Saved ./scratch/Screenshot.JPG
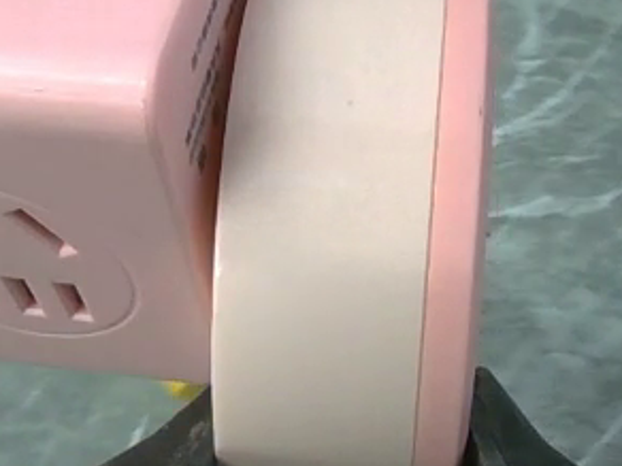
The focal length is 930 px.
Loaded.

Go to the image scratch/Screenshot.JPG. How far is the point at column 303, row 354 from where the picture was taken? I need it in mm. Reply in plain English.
Approximately 102 mm.
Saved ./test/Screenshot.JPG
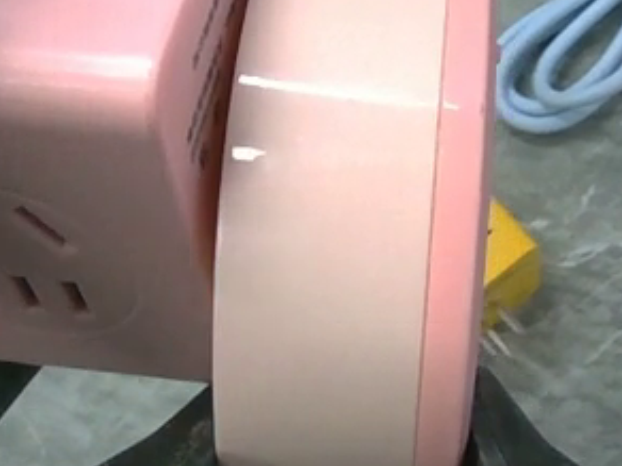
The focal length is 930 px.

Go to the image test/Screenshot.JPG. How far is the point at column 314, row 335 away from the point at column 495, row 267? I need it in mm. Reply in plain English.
About 226 mm.
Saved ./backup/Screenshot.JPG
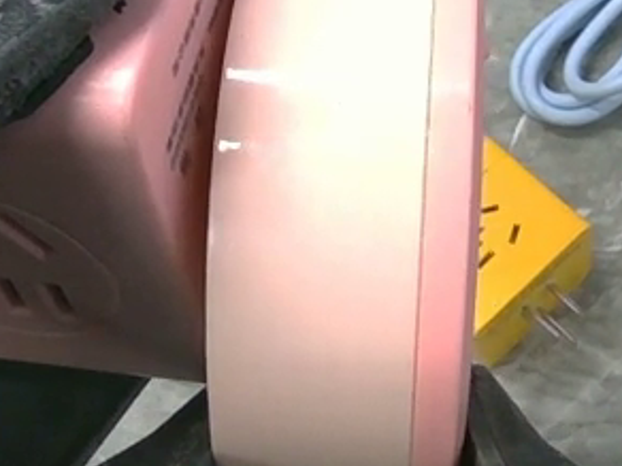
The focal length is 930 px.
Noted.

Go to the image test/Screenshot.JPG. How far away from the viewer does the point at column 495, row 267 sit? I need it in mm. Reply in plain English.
The depth is 318 mm.
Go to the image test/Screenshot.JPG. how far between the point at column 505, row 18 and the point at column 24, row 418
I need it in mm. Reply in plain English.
Looks like 276 mm.
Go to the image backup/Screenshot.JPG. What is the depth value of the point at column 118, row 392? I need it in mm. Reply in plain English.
I'd say 140 mm.
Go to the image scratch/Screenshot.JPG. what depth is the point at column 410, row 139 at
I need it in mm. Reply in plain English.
I'd say 100 mm.
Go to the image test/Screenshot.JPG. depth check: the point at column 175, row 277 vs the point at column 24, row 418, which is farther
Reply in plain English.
Probably the point at column 24, row 418.
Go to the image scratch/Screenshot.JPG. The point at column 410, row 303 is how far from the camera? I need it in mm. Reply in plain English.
Depth: 98 mm.
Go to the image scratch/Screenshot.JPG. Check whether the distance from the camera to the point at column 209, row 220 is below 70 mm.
No
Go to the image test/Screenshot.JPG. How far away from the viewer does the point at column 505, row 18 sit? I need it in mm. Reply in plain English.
Maybe 415 mm.
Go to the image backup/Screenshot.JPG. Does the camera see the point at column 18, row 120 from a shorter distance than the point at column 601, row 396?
Yes
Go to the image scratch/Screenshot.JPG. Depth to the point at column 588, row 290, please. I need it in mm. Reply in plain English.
It's roughly 336 mm from the lens.
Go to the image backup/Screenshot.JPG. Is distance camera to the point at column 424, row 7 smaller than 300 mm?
Yes
